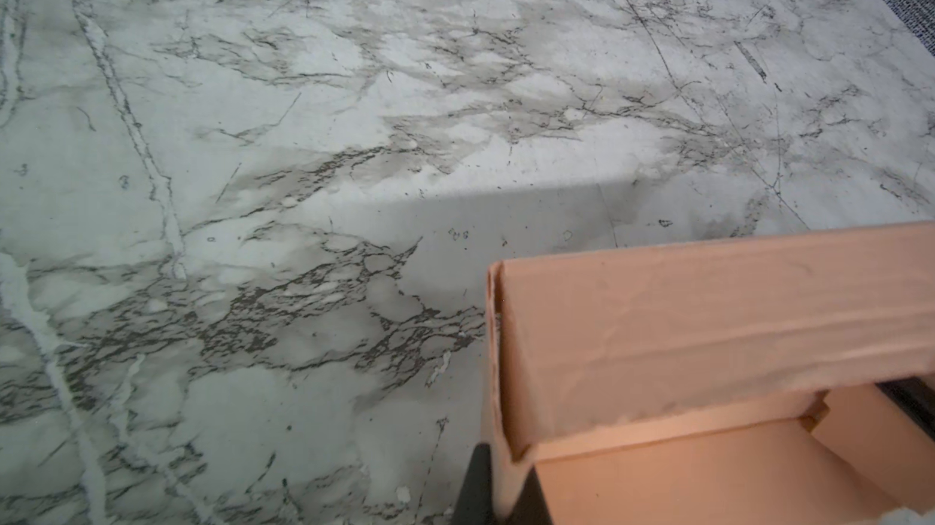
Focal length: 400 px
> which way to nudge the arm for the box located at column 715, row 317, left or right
Hmm, right.
